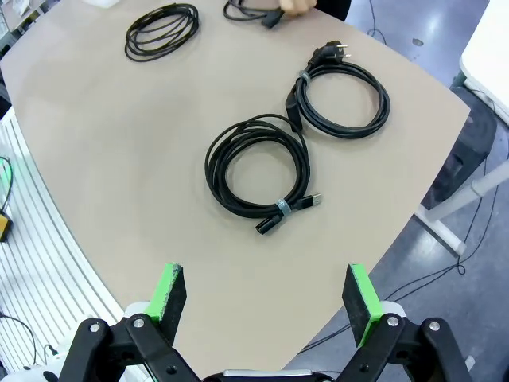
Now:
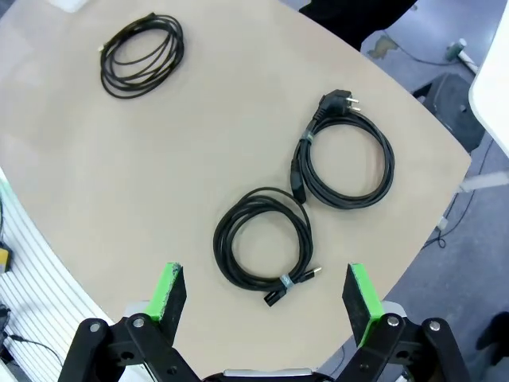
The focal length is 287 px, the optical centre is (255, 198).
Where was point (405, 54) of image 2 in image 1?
hidden
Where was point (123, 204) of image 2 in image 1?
[126, 141]
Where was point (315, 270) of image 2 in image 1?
[313, 198]
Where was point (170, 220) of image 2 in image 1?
[167, 152]
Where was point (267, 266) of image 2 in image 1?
[262, 194]
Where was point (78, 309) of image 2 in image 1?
[63, 280]
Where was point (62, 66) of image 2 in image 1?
[93, 44]
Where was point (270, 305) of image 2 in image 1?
[263, 232]
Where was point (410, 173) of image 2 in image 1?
[408, 114]
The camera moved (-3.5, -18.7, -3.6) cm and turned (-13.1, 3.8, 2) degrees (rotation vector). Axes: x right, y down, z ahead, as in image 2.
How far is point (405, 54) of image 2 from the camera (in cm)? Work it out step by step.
Match in image 1: hidden, so can't triangulate
Depth ≈ 132.3 cm
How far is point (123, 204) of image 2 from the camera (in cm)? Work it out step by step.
Match in image 1: (126, 141)
Lens distortion: too large to triangulate
Depth ≈ 41.7 cm
